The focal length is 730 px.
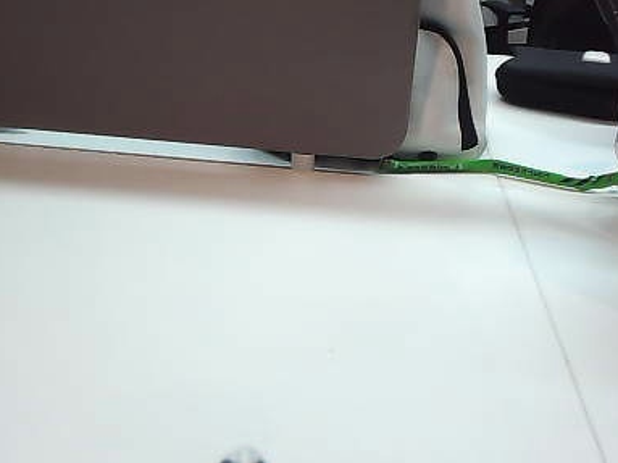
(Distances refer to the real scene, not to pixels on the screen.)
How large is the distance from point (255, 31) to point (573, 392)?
1.411ft

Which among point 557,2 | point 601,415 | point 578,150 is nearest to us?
point 601,415

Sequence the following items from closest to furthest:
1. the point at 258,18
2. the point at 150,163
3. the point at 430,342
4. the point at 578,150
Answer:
the point at 430,342 → the point at 258,18 → the point at 150,163 → the point at 578,150

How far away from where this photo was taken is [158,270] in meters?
0.531

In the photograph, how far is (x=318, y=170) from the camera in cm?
74.0

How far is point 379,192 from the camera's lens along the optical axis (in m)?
0.693

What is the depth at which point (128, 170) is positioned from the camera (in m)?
0.713

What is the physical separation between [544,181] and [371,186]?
0.599ft

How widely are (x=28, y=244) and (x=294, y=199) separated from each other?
0.752ft

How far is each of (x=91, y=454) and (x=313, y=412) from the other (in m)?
0.114

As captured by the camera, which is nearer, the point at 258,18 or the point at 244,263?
the point at 244,263

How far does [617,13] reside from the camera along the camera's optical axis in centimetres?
62.4

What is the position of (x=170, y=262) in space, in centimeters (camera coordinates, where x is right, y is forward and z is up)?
(-10.2, 54.5, -2.2)

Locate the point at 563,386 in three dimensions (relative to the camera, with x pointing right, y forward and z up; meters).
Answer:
(0.147, 0.433, -0.089)

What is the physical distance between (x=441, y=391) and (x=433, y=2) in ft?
1.443

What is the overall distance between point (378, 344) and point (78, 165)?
0.397 m

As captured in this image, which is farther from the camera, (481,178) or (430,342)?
(481,178)

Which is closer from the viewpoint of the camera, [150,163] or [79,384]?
[79,384]

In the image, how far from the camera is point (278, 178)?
0.715m

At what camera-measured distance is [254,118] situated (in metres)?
0.721

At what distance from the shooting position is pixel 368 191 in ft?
2.284

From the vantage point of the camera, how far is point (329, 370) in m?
0.434

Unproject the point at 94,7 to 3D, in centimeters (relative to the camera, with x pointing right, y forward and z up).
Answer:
(-20.5, 68.9, 21.4)
